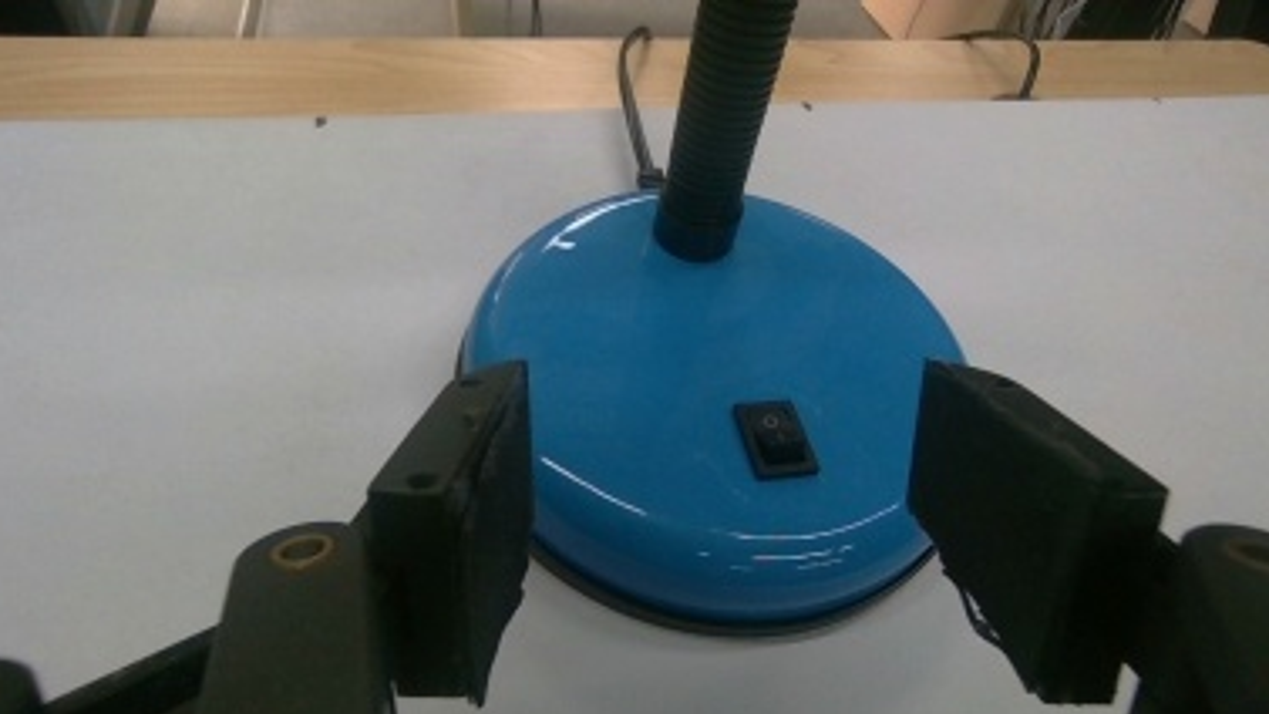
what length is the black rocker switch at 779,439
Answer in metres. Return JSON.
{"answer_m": 0.02}
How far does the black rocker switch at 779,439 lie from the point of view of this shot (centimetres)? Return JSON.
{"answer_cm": 17}
